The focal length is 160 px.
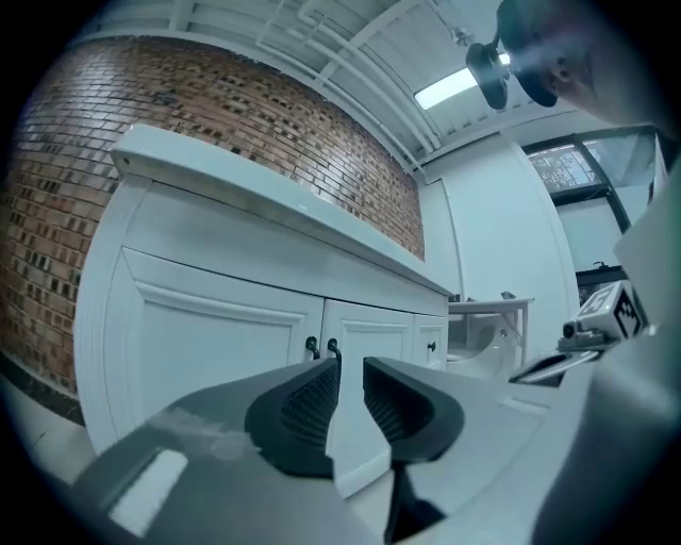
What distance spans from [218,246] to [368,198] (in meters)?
1.121

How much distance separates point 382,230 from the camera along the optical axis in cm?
114.6

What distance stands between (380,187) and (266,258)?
130.9cm

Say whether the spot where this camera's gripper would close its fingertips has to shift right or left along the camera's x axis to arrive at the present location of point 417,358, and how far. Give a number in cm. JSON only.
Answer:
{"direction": "right", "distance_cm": 21.0}

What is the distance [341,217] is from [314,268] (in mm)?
89

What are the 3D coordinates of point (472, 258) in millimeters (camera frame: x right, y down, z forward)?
(1184, -154, 1232)

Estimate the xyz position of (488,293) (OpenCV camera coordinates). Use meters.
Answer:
(1.236, 0.156, 1.085)

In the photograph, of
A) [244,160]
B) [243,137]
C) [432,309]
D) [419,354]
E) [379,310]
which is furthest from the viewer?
[243,137]

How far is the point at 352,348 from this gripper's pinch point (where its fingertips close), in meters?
0.170

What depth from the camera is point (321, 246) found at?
0.256 m

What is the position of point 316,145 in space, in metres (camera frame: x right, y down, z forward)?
(-0.170, -0.827, 0.853)

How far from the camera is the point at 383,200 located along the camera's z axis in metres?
1.222

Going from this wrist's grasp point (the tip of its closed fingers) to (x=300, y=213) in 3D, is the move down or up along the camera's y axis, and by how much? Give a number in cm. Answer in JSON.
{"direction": "up", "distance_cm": 13.3}

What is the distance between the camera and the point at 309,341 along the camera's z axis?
21.9 cm

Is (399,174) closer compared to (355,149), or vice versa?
(355,149)

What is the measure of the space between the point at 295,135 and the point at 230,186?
0.971 metres

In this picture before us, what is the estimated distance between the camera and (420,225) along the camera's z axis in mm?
1650

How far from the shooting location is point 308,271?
0.770 feet

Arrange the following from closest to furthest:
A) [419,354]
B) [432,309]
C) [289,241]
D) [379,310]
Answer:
[289,241] < [379,310] < [419,354] < [432,309]

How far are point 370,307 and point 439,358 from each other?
0.476 metres

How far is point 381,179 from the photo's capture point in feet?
4.135

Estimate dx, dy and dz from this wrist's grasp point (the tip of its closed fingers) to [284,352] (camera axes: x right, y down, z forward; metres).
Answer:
(-0.087, 0.052, 0.087)

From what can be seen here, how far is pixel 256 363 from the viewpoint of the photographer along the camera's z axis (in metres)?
0.172

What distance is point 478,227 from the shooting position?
1.226m

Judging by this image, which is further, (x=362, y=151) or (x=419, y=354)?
(x=362, y=151)

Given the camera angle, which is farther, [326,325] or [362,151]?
[362,151]

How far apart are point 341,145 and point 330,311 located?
1.260 metres
